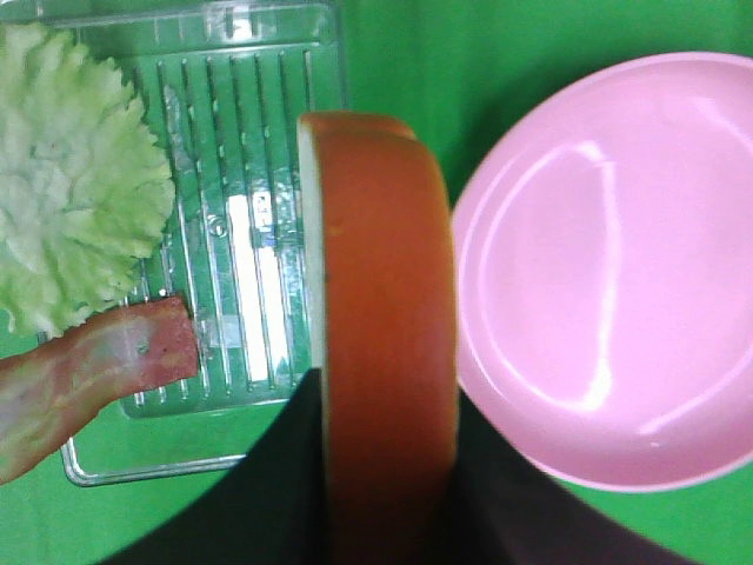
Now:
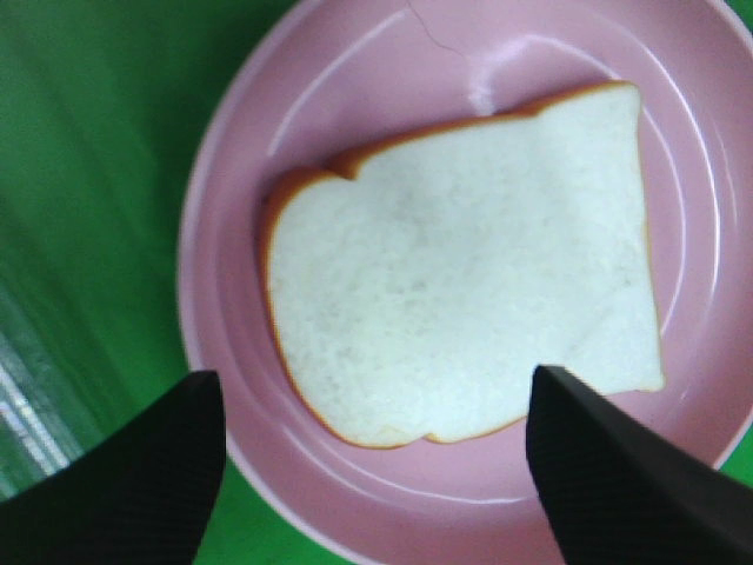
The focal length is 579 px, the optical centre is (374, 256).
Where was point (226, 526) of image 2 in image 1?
hidden
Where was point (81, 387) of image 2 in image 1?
hidden
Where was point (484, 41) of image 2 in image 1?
[687, 121]
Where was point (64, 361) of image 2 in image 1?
hidden
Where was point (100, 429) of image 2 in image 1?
hidden
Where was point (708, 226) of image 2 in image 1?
out of view
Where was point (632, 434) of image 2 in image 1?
on the gripper
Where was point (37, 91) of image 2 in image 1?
[407, 70]
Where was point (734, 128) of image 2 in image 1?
out of view
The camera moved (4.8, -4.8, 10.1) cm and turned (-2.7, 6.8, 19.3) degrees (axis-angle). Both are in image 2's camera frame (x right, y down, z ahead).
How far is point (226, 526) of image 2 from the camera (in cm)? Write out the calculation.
In image 1: hidden, so can't triangulate
Estimated depth ≈ 20.5 cm
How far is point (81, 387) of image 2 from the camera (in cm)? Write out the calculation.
In image 1: hidden, so can't triangulate
Estimated depth ≈ 18.3 cm
